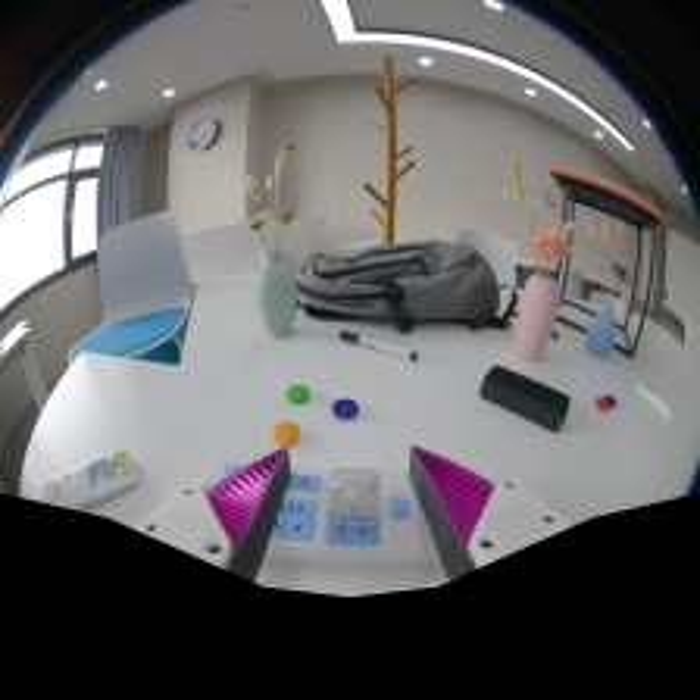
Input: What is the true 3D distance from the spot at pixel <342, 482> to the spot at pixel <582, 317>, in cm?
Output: 102.2
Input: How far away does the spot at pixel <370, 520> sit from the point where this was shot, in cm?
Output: 15.2
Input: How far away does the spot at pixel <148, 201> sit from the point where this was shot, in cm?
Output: 233.4
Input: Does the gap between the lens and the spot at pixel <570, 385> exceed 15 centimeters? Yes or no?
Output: Yes.
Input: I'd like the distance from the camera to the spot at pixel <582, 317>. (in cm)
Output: 70.0
